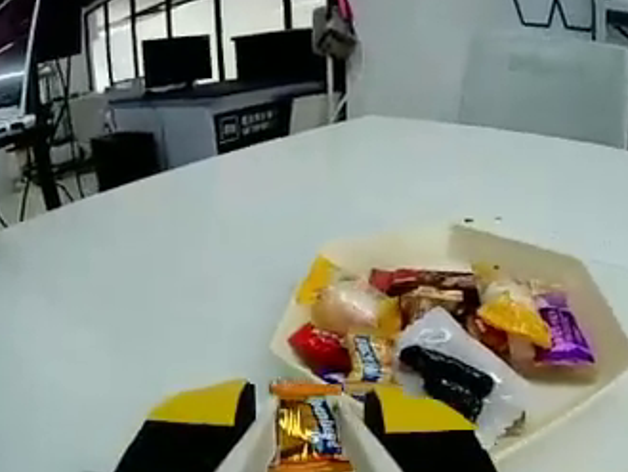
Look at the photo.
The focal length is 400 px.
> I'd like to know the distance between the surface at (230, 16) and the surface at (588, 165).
404.9 cm
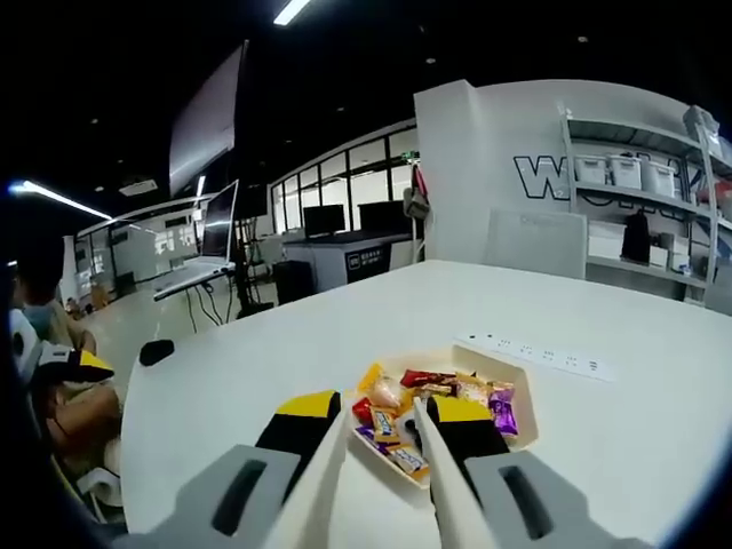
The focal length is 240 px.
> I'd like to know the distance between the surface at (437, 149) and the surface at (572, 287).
229.8 cm
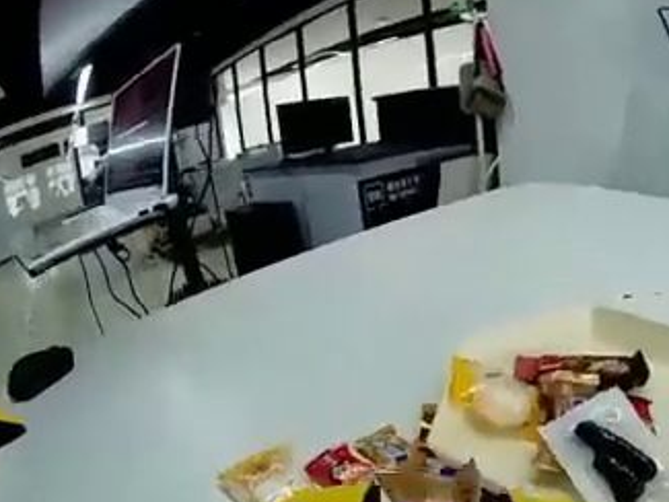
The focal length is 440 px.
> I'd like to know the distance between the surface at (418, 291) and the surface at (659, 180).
75.1 cm
